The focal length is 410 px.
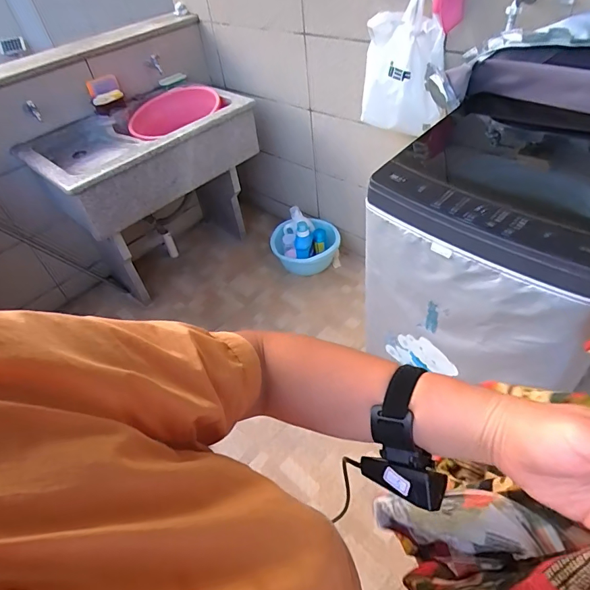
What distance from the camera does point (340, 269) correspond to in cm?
218.6

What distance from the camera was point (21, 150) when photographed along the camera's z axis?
1614 millimetres

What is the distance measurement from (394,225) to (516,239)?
0.917ft

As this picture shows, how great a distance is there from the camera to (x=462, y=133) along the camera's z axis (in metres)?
1.43

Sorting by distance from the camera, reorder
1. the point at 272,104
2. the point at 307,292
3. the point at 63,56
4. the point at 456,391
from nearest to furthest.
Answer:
the point at 456,391 → the point at 63,56 → the point at 272,104 → the point at 307,292

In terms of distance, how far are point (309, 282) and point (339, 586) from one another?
1.87 m

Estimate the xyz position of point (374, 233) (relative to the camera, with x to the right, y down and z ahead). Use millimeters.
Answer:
(214, -163, 1098)

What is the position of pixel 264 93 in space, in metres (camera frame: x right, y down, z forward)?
(-0.150, -0.982, 2.001)

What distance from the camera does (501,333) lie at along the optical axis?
938 mm

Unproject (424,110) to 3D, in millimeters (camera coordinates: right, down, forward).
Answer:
(419, -596, 1325)

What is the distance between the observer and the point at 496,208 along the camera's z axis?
0.86 metres

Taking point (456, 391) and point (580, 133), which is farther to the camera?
point (580, 133)

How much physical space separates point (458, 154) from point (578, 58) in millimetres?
516

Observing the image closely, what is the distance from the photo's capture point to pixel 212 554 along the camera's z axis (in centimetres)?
20.7

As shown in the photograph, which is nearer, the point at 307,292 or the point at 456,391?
the point at 456,391

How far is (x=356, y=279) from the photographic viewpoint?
2237 millimetres

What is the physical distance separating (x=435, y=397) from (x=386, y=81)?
51.70 inches

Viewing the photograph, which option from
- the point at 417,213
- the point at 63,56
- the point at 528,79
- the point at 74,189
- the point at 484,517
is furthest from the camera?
the point at 63,56

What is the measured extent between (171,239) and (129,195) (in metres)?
0.76

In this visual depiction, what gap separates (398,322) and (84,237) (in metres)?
1.39

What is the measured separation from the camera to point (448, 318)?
1.04 meters

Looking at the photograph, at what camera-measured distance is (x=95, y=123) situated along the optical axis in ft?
5.55

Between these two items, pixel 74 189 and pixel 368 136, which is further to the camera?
pixel 368 136
